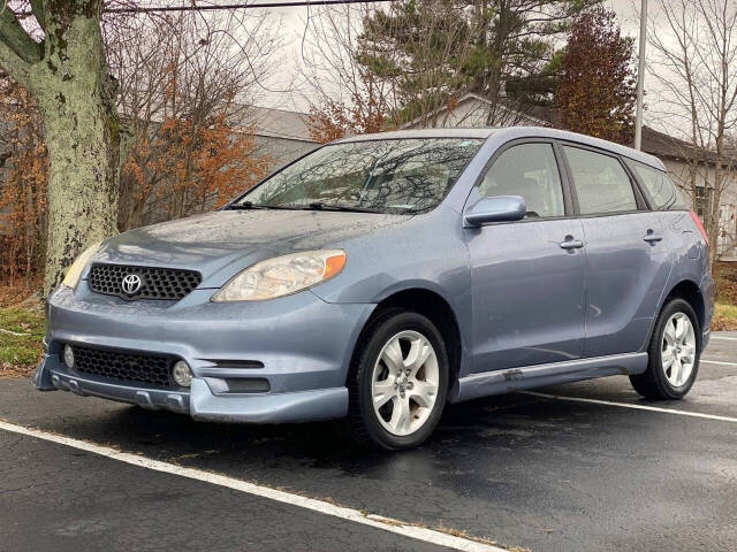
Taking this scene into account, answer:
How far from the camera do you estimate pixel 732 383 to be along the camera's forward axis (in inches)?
338

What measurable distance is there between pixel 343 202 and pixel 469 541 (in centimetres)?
255

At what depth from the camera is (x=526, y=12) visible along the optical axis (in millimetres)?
35062

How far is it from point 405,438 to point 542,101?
31.8 m

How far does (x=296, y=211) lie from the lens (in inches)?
235

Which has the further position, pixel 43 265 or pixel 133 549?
pixel 43 265

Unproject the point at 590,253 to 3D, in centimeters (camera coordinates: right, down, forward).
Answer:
(138, -14, 640)

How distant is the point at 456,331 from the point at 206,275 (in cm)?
144

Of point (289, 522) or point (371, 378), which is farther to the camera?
point (371, 378)

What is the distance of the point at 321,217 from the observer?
5641 mm

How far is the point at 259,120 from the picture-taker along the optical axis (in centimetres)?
2216

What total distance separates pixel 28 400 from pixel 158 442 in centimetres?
157

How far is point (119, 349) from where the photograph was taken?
5031 millimetres

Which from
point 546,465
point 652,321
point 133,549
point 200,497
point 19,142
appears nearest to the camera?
point 133,549

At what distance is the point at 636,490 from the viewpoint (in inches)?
188

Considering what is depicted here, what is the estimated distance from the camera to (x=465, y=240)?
5633mm

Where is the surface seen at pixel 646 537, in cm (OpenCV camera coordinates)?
(109, 103, 402)

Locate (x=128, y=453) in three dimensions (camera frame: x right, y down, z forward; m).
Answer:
(-1.21, 0.90, 5.19)

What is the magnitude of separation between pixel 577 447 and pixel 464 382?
0.73 meters

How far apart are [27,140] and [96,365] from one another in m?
13.7

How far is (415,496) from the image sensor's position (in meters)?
4.52

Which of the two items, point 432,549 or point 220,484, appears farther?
point 220,484

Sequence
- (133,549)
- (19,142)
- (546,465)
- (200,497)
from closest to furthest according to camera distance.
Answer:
1. (133,549)
2. (200,497)
3. (546,465)
4. (19,142)
